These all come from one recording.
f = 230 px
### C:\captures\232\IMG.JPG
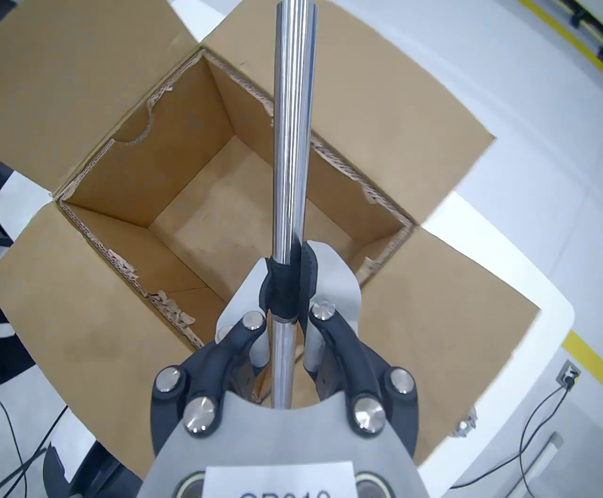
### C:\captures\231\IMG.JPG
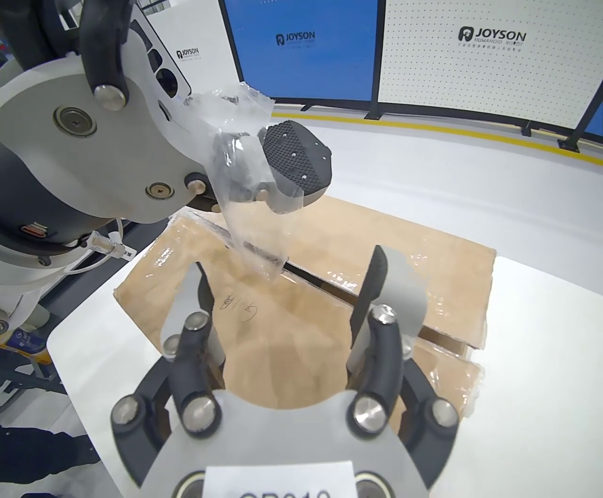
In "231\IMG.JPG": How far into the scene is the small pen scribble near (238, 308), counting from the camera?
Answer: Judging by eye, the small pen scribble near (238, 308) is 20.1 centimetres from the camera.
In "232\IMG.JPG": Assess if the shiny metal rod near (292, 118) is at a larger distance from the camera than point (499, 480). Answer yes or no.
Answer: no
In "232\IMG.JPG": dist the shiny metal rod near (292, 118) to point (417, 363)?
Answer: Measured in 3D, the distance from the shiny metal rod near (292, 118) to point (417, 363) is 20.0 centimetres.
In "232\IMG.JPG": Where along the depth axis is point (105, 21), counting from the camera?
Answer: Along the camera's viewing axis, point (105, 21) is 19.2 centimetres out.
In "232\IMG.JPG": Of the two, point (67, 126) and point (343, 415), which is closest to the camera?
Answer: Between point (343, 415) and point (67, 126), the nearer to the camera turns out to be point (343, 415).
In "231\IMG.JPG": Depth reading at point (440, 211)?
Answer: The depth of point (440, 211) is 126.3 centimetres.
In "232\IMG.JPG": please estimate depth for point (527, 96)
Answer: The estimated depth of point (527, 96) from the camera is 107.2 centimetres.
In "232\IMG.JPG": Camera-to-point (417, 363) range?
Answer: The distance from the camera to point (417, 363) comes out to 18.3 centimetres.
